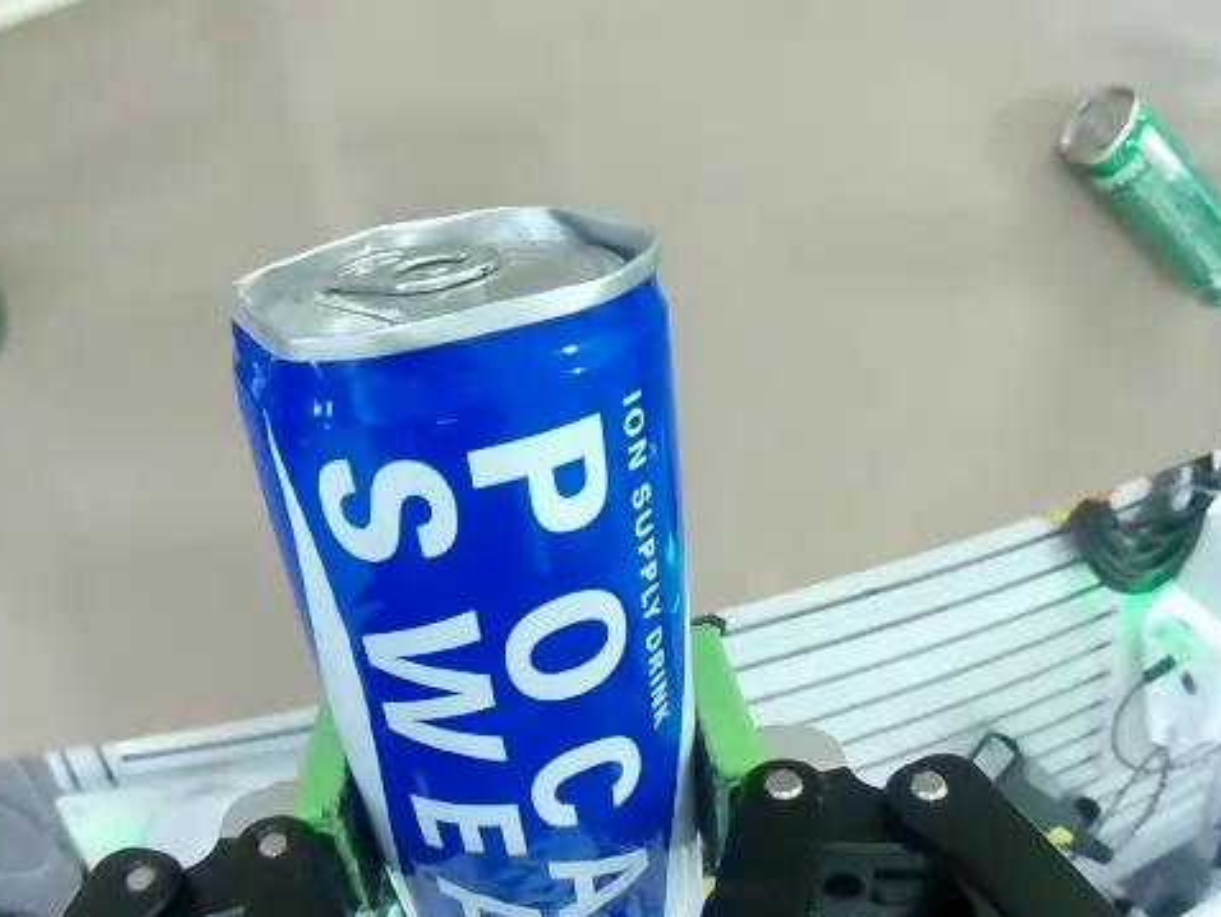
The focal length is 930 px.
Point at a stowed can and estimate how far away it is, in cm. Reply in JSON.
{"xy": [455, 381], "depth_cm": 9.2}
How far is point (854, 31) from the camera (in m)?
0.384
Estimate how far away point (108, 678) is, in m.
0.424
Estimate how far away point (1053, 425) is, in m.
0.441
